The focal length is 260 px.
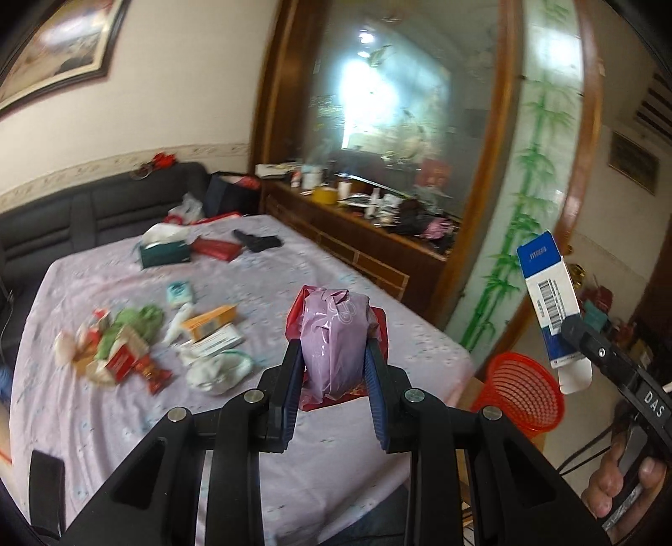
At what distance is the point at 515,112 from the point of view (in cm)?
49.0

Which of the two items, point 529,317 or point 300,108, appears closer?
point 529,317

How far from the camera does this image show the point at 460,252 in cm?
66.4

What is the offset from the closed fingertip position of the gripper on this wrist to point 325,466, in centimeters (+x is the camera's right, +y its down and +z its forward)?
(-1.1, 20.2, 13.5)

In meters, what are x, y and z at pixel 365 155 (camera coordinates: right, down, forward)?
(0.130, -0.528, 1.003)

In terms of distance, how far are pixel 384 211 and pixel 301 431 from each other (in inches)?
27.73

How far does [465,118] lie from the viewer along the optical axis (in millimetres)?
641

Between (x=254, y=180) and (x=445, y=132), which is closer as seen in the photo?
(x=445, y=132)

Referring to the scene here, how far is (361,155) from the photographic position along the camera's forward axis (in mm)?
1019

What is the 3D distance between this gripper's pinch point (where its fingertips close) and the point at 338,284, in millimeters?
519

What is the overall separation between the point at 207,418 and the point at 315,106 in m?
1.460

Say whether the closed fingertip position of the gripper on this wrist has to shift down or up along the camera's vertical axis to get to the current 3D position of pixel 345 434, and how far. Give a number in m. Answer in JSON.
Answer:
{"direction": "down", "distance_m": 0.181}

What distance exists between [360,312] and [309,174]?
112.2 cm

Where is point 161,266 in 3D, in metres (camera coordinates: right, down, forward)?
(-0.441, -0.035, 0.550)

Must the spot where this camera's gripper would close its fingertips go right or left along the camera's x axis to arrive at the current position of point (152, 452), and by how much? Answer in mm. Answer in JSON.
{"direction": "left", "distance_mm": 53}

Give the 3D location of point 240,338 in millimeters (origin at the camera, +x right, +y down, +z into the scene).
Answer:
(-165, 104, 427)

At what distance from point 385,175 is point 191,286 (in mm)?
802

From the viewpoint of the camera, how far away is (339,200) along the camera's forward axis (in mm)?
994

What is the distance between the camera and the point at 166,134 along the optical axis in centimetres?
127.0

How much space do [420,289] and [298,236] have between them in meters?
0.440

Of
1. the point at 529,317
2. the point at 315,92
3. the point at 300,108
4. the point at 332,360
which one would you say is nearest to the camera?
the point at 332,360

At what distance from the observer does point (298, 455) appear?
274mm

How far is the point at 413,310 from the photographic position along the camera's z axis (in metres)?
0.841

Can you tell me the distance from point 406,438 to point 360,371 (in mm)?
46

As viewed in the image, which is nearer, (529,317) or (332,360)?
(332,360)

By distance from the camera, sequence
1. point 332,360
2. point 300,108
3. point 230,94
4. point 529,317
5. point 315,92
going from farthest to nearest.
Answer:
point 230,94 > point 300,108 > point 315,92 > point 529,317 > point 332,360

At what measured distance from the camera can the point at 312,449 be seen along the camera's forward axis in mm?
285
